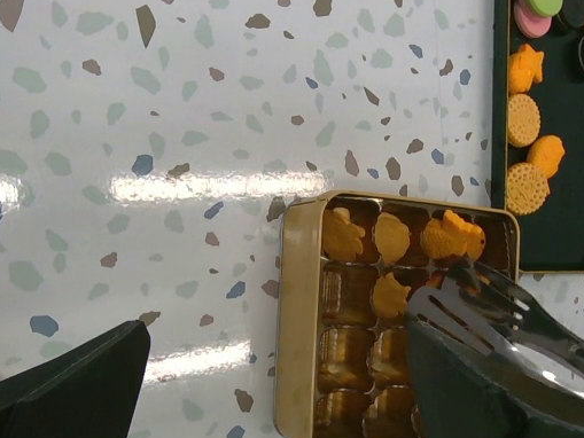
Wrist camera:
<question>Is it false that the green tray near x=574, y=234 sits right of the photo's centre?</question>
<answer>no</answer>
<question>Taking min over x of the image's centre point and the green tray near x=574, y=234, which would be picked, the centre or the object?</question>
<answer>the centre</answer>
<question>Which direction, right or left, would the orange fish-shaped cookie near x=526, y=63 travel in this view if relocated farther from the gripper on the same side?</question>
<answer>right</answer>
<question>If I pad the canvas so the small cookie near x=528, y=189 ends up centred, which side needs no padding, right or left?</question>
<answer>left</answer>
